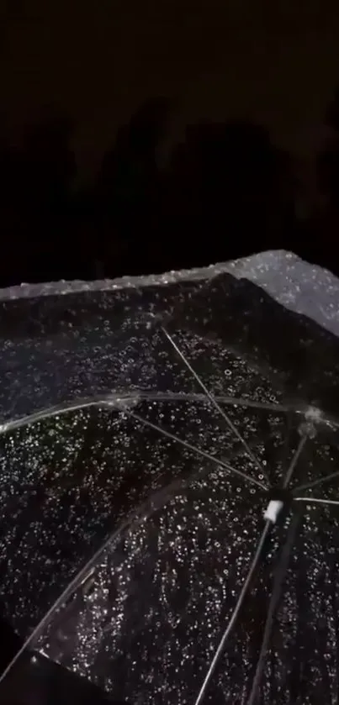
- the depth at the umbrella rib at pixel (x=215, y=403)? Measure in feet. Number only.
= 5.6
